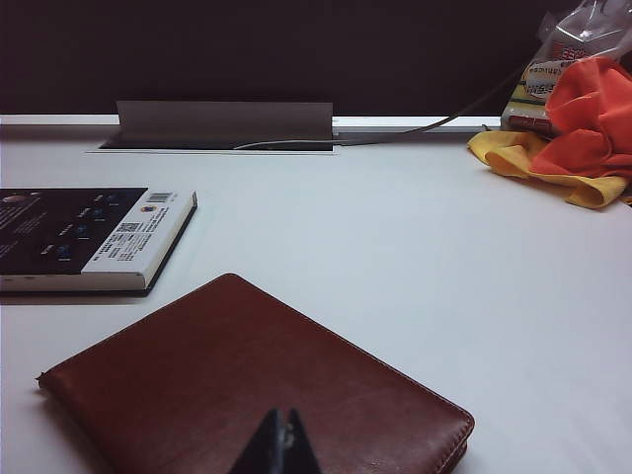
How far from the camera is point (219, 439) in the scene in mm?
238

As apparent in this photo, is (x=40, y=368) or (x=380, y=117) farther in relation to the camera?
(x=380, y=117)

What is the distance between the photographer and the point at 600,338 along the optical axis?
34.0 cm

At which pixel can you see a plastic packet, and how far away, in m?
[568,44], 0.681 m

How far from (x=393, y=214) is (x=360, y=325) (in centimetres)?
20.1

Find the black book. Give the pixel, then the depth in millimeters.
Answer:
(84, 231), 435 millimeters

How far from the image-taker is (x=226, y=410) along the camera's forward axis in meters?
0.254

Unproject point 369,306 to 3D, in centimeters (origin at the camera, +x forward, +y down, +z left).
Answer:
(37.2, 5.9, -4.0)

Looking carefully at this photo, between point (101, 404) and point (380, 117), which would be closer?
point (101, 404)

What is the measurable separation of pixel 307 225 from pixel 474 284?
187 millimetres

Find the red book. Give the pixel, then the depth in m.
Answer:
[246, 375], 0.277 m

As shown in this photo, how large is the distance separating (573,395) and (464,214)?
26.3cm

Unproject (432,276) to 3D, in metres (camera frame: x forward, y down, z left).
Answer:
(0.410, 0.038, -0.101)

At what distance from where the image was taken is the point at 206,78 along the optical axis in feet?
2.512

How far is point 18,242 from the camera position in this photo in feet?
1.368

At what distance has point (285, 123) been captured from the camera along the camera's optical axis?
2.547ft

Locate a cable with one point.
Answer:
[435,123]

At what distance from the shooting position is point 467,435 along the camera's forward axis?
0.243 metres

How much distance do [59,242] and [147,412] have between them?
0.237 m

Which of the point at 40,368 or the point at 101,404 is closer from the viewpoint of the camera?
the point at 101,404

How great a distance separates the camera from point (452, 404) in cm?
26.1
